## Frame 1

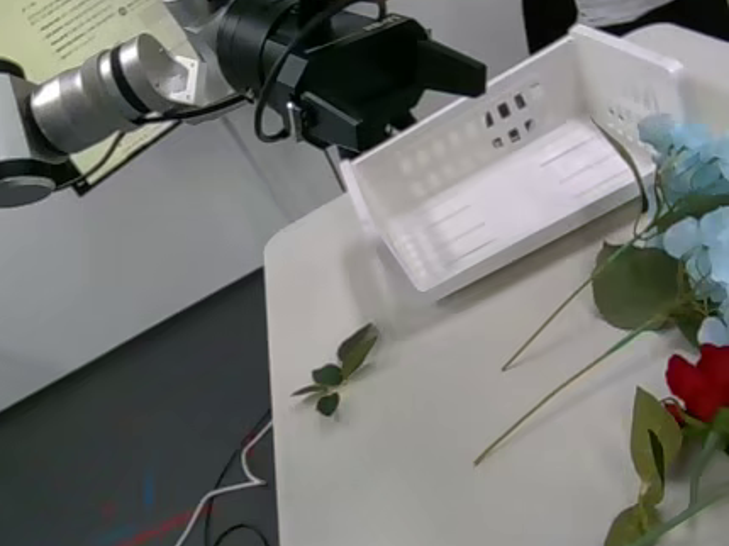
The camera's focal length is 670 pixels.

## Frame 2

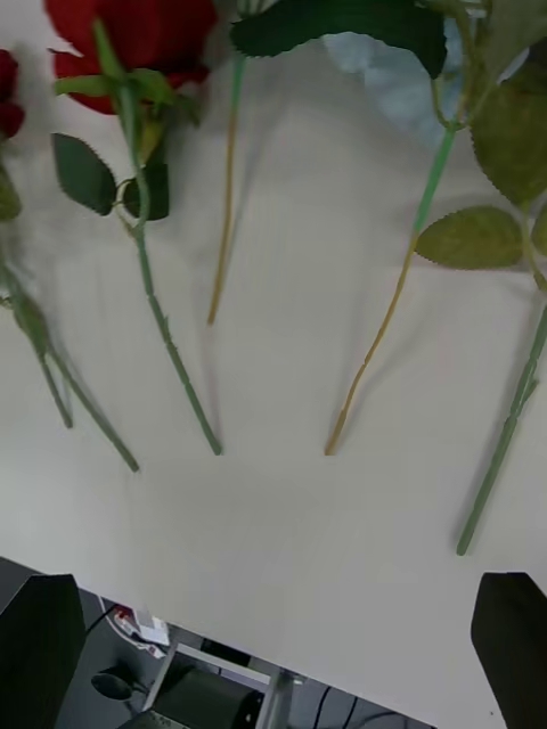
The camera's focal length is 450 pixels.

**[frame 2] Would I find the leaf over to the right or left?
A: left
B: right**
B

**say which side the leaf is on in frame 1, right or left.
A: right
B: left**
A

